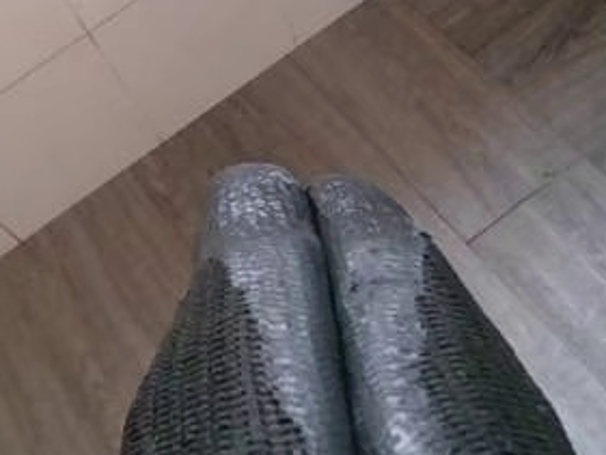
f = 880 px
- What depth would a depth sensor at the camera report for pixel [335, 158] in meters? Use a full sentence.
- The camera sees pixel [335, 158] at a depth of 0.874 m.
- From this vantage point, how far off is pixel [591, 393] in meters? Use a full sentence.
- Along the camera's viewing axis, pixel [591, 393] is 0.730 m out.
- What's the distance between pixel [591, 393] and pixel [335, 158] in meters? Use a full sentence.
- The real-world distance between pixel [591, 393] and pixel [335, 158] is approximately 0.314 m.
- How far away does pixel [535, 141] sit from the point where this was shot in meters? Use a full sentence.
- Pixel [535, 141] sits 0.839 m from the camera.
- How far away from the viewer does pixel [156, 61] sit in meters? Use a full sentence.
- The depth of pixel [156, 61] is 0.826 m.
- In this picture, how far from the camera is pixel [31, 80] in meters? Use a full sentence.
- Pixel [31, 80] sits 0.752 m from the camera.
